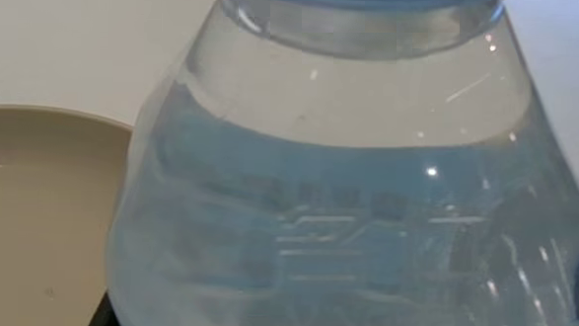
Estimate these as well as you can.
Tell me the distance between the camera and the spot at (40, 82). Roughly is fine. Answer: about 368 mm
Need depth of the spot at (567, 90) from the camera. Roughly is fine. Answer: about 378 mm
Estimate how far from the lens the spot at (50, 296) is. Roughly is fine. Answer: about 227 mm
Say which is more distant from the camera: the spot at (176, 56) or the spot at (13, 298). Answer: the spot at (176, 56)
What's the camera's distance to the spot at (145, 90)? Roughly is fine. Answer: about 364 mm
